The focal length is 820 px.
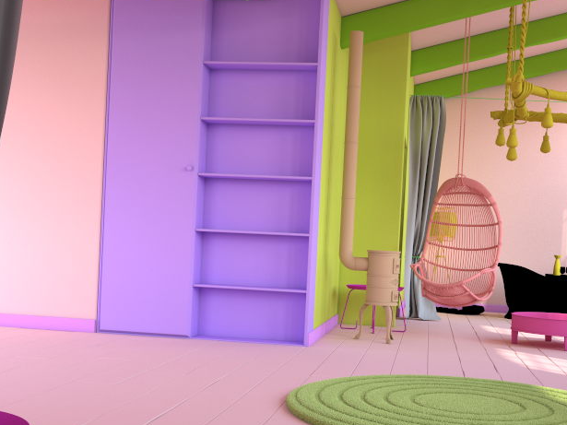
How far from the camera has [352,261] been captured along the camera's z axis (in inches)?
293

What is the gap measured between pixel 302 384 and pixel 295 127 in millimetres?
2809

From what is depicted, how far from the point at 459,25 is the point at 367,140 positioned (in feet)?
5.61

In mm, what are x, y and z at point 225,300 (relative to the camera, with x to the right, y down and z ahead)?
(-505, 763, 7101)

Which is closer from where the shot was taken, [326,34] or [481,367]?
[481,367]

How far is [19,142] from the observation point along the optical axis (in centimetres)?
725

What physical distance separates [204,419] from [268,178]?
334cm

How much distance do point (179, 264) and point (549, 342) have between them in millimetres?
3743

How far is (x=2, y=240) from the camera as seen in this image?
285 inches

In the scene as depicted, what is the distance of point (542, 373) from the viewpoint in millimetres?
5787

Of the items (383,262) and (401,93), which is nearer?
(383,262)

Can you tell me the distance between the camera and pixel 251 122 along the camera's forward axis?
698 centimetres

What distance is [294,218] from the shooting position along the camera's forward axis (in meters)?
7.03

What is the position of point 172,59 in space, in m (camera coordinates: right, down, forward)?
(-0.93, -1.29, 7.01)

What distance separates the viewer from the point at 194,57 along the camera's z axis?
22.9ft

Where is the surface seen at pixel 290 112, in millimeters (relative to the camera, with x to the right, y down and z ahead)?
(65, -851, 7074)

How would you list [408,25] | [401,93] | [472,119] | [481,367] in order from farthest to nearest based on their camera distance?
[472,119] > [401,93] > [408,25] > [481,367]

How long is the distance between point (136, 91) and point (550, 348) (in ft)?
14.4

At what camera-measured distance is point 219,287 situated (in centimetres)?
688

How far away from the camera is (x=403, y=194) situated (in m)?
10.2

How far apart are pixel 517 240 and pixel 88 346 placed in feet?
24.3

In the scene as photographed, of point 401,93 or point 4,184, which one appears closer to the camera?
point 4,184

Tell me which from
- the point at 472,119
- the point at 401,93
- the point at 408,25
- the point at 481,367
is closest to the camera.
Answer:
the point at 481,367
